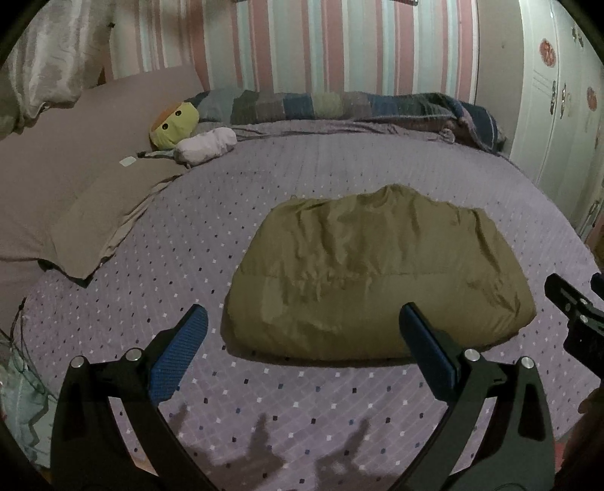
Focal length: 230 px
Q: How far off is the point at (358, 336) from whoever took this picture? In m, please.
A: 0.293 m
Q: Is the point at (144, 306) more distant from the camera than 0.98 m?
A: no
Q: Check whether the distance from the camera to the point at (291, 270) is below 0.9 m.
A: yes
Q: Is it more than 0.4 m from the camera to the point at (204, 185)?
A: yes
